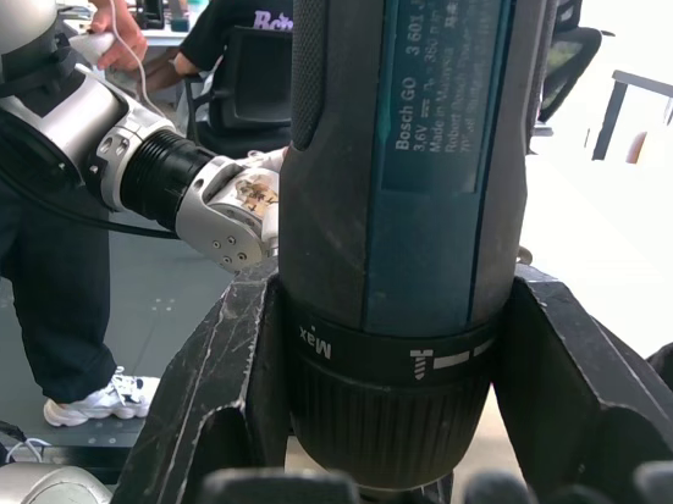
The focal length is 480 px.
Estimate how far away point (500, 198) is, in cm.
6.5
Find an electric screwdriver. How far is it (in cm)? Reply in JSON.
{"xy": [420, 21], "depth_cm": 5.7}
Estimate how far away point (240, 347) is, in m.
0.063
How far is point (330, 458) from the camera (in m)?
0.083
